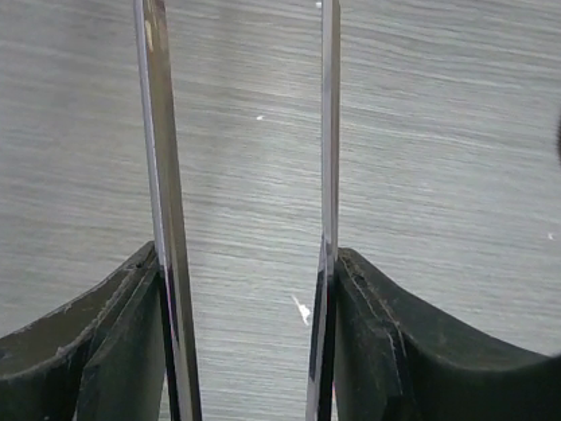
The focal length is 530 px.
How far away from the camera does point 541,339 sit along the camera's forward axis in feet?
1.205

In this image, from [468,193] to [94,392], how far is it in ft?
0.989

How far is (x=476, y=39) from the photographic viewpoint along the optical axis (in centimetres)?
31.1

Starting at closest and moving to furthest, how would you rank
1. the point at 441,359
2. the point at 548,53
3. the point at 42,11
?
the point at 441,359
the point at 42,11
the point at 548,53

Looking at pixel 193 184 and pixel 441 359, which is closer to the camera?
pixel 441 359

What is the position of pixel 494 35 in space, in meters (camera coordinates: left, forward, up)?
(-0.127, 0.312, 0.104)

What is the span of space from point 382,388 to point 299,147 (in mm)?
242

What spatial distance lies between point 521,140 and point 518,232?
0.059 meters

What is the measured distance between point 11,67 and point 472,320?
1.073ft

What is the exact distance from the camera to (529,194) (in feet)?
1.113

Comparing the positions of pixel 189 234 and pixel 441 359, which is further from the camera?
pixel 189 234

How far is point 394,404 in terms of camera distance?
0.078m

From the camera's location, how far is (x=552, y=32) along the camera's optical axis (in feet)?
1.034

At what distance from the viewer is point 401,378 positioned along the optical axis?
75 mm

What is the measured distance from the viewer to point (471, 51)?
31.3 centimetres

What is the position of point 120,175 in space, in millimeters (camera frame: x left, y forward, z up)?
(95, 310, 21)

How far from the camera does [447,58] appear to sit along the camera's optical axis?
0.313 metres

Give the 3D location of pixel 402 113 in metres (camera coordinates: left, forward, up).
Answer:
(-0.073, 0.318, 0.059)

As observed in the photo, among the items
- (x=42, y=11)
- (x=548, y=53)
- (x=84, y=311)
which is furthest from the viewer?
(x=548, y=53)

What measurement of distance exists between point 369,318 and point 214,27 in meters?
0.242

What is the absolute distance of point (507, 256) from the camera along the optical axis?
1.144ft

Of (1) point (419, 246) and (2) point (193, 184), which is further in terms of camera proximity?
(1) point (419, 246)

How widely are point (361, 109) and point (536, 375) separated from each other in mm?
283
